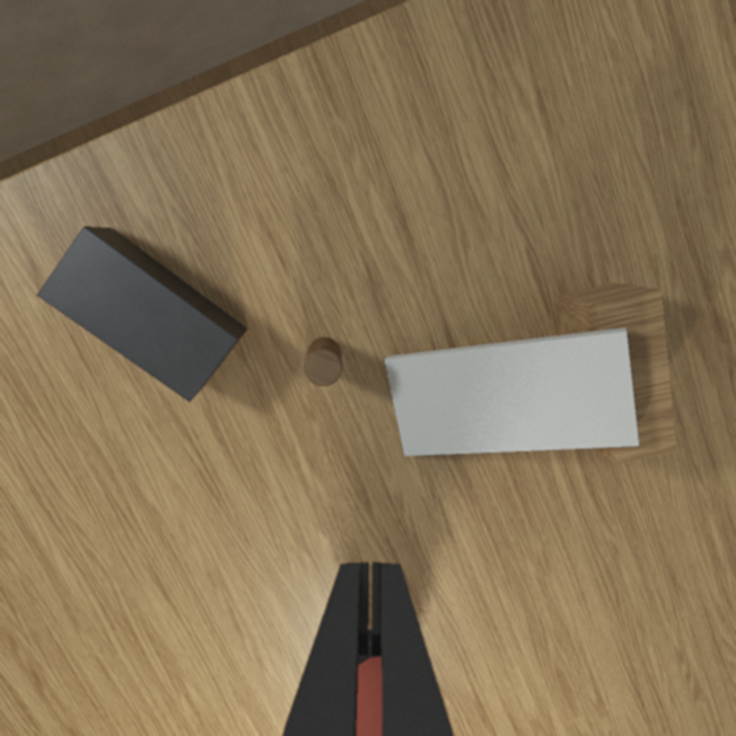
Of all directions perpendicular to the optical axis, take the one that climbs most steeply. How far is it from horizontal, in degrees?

13 degrees

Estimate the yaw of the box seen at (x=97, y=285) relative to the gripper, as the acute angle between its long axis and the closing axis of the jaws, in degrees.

39 degrees

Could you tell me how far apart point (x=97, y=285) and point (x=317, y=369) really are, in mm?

171 mm

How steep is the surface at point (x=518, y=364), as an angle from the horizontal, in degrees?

25 degrees

